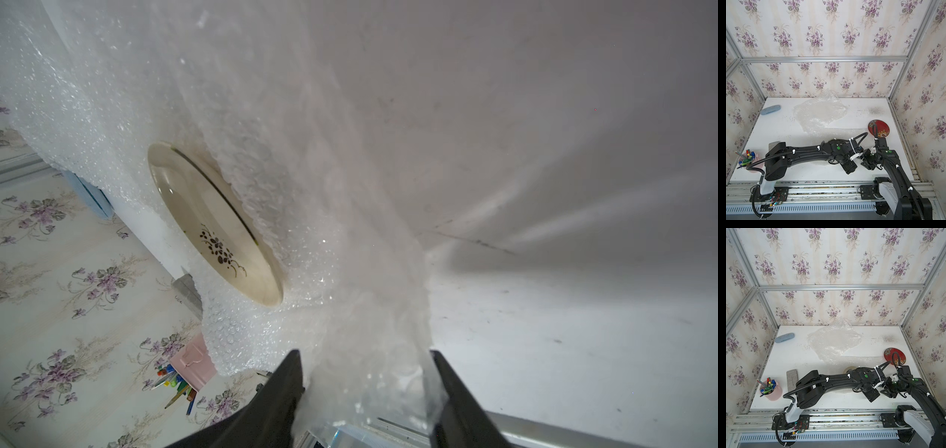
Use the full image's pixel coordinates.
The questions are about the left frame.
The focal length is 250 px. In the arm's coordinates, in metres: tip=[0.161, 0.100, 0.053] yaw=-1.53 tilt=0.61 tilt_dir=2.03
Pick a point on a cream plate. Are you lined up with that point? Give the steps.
Cream plate: pixel (217, 229)
Where the gripper would land, going straight down: (414, 273)
Offset right in the image ≈ -0.188 m
Offset up in the image ≈ -0.057 m, after correcting for the viewing angle (in raw pixels, the point is above the landing spot)
Image right, in the arm's axes = (cos(yaw), sin(yaw)) = (cos(-1.53), sin(-1.53)) = (0.041, -0.999)
Image up, in the arm's axes = (-sin(yaw), cos(yaw)) = (0.999, 0.041)
Move = offset right · image right + offset up · image up = -0.188 · (0.041, -0.999) + (-0.057) · (0.999, 0.041) = (-0.065, 0.185) m
Target = tip + move = (0.161, 0.100) + (-0.065, 0.185) = (0.096, 0.285) m
Length of the move = √((-0.065)² + 0.185²) = 0.196 m
Lined up (within 0.02 m)? 0.196 ≥ 0.02, so no
